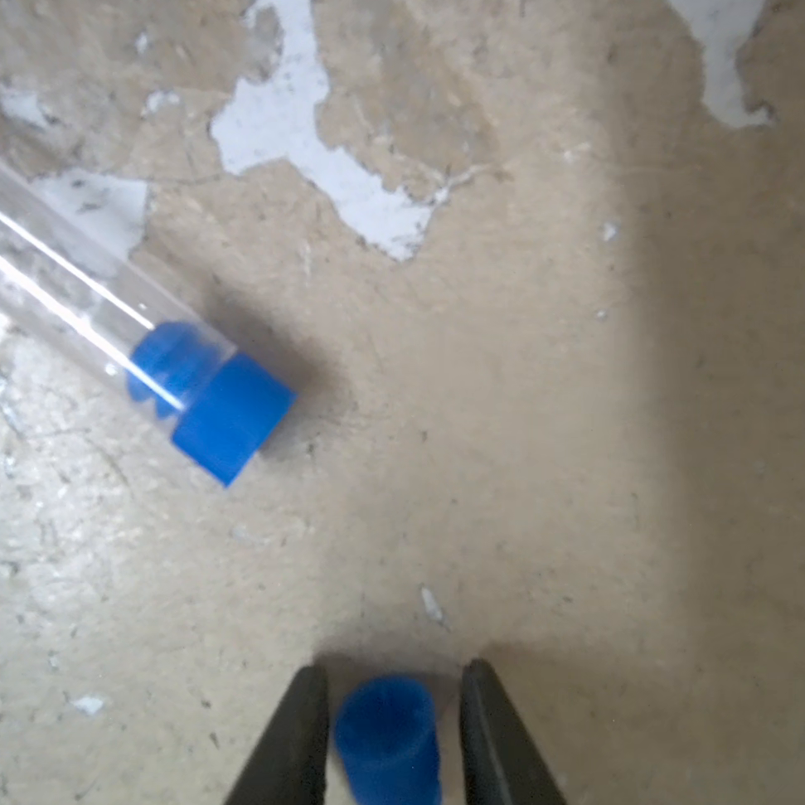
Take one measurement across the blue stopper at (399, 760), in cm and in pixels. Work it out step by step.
Actual span ≈ 1.6 cm
Edge pixels: (343, 765), (439, 757)
Apparent span = sqrt((439 - 343)^2 + (765 - 757)^2) = 96 px
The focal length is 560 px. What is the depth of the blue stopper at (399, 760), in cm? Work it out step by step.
Depth = focal length * actual span / apparent span = 560 * 1.6 / 96 = 9.3 cm
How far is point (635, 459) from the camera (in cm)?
9.5
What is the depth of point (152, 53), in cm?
7.8
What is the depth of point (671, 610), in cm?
10.1
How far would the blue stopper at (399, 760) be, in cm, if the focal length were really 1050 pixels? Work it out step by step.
Depth = focal length * actual span / apparent span = 1050 * 1.6 / 96 = 17.5 cm
